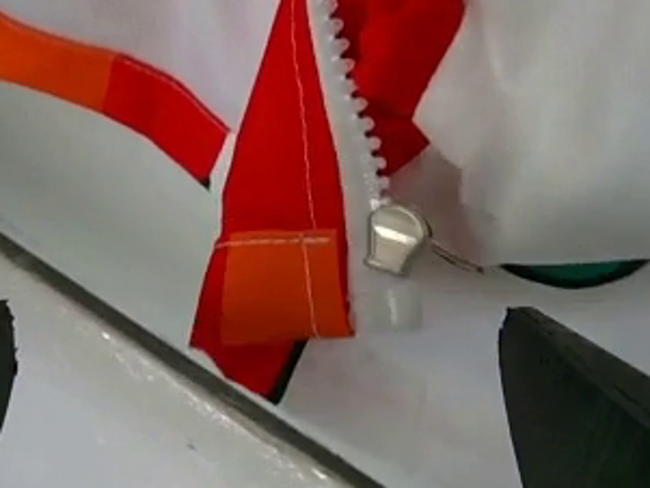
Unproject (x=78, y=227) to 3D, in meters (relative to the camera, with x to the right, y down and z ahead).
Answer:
(-0.083, -0.006, 0.282)

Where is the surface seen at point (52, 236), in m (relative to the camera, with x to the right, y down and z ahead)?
(-0.094, -0.003, 0.289)

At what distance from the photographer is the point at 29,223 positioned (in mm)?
292

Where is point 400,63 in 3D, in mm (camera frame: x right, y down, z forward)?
(15, -37, 172)

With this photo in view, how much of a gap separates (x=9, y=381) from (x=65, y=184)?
0.461 ft

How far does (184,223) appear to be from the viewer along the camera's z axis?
259 mm

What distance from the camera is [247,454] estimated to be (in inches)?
10.88

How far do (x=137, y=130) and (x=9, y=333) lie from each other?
0.374 ft

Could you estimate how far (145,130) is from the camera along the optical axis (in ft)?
0.819

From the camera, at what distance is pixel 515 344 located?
0.143 m

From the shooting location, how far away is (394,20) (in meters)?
0.168

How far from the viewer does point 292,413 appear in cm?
26.7

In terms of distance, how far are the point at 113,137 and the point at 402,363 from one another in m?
0.112

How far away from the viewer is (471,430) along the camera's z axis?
0.238 m

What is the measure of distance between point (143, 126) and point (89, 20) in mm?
34

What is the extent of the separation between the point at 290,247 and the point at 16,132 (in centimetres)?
14.6

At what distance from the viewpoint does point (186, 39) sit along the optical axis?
0.768ft

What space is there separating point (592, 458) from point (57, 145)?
0.213m
